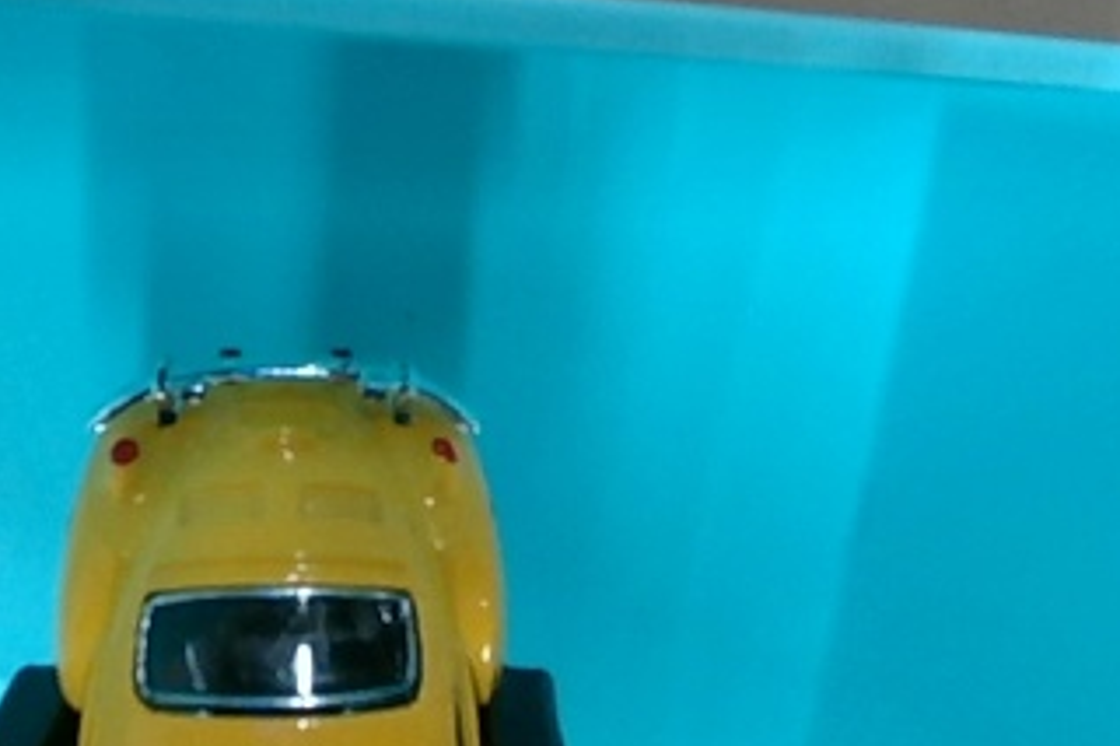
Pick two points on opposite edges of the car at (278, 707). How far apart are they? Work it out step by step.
Real span ~ 3.9 cm
Endpoints: (71, 707), (481, 707)
Span in pixels = 481 - 71 = 410 px
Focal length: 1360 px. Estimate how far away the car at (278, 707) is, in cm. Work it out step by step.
Distance from the camera = focal length * real span / span in pixels = 1360 * 3.9 / 410 = 12.9 cm
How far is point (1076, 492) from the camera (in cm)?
20.7
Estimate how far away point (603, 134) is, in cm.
20.8
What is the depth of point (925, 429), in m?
0.23
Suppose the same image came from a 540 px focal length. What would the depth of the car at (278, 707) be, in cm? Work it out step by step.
Distance from the camera = focal length * real span / span in pixels = 540 * 3.9 / 410 = 5.1 cm
